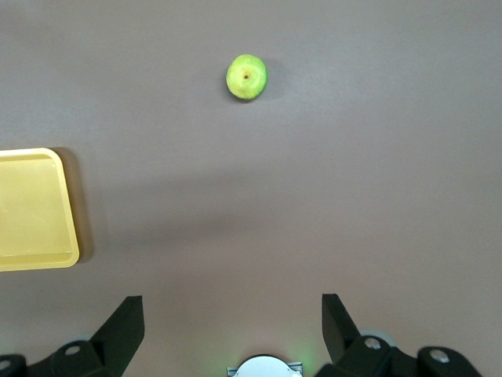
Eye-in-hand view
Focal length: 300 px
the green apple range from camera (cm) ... 54.5
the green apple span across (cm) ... 7.4
